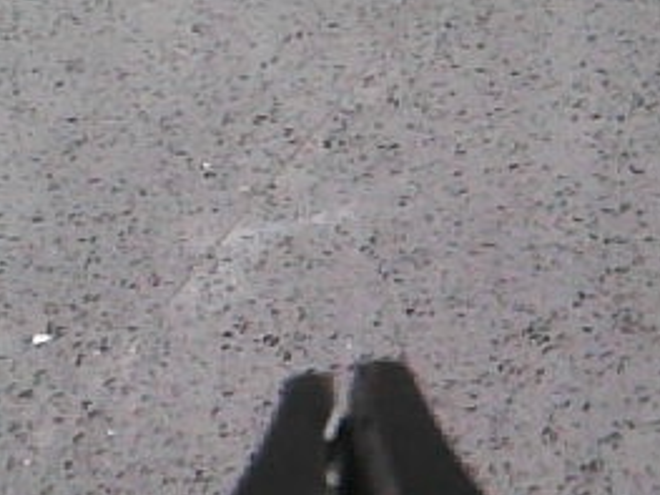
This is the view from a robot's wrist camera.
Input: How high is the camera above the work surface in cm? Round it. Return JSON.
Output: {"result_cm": 25}
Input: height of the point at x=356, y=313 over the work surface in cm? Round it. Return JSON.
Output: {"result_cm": 0}
